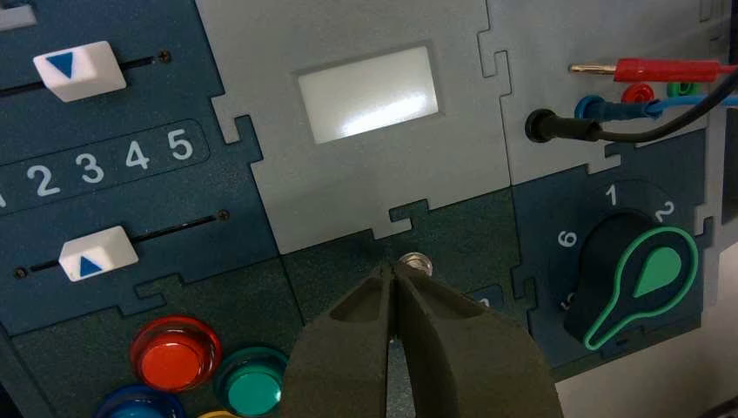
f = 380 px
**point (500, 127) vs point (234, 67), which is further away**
Point (500, 127).

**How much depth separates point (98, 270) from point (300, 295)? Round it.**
3 cm.

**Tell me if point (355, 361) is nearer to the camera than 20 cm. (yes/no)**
Yes.

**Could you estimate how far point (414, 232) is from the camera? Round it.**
16 cm.

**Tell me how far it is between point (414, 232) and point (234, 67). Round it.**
9 cm.

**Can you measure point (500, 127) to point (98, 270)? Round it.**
15 cm.

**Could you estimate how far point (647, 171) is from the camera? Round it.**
17 cm.

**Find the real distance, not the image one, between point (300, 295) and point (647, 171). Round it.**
17 cm.

